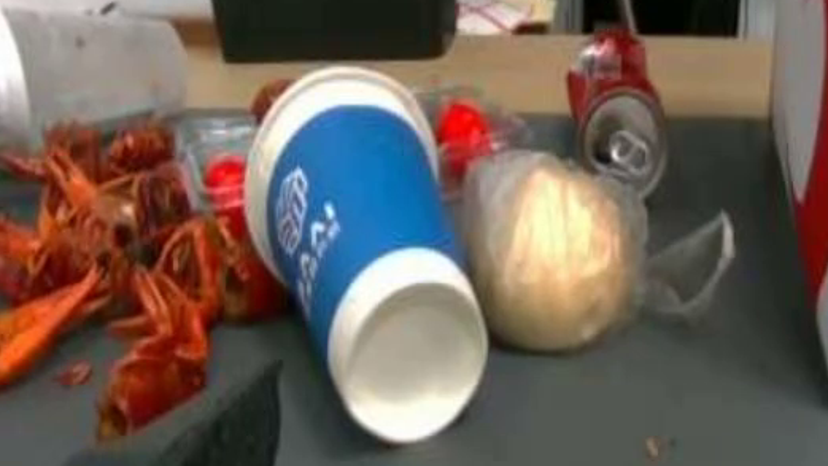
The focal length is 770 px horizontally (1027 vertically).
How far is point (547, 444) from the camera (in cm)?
29.9
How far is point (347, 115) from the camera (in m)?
0.330
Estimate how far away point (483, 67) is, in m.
0.731
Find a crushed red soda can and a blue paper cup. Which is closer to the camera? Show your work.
Crushed red soda can: pixel (612, 97), depth: about 44.5 cm
Blue paper cup: pixel (342, 198), depth: about 30.0 cm
Depths: 30.0 < 44.5
Closer: blue paper cup
